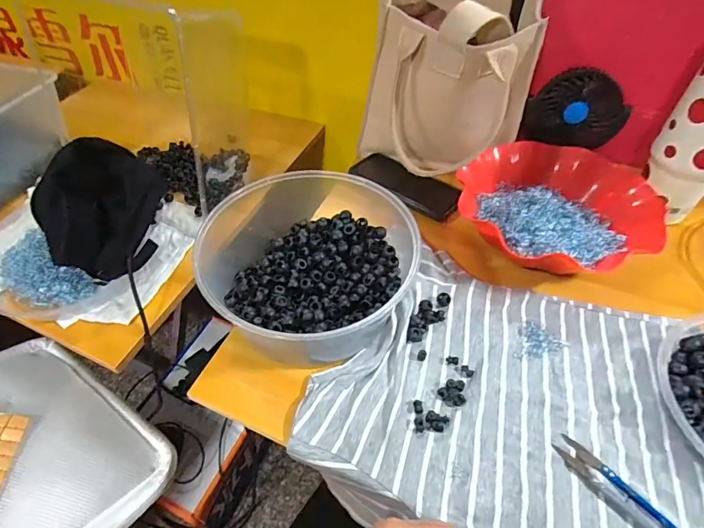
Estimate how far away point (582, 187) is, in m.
0.506
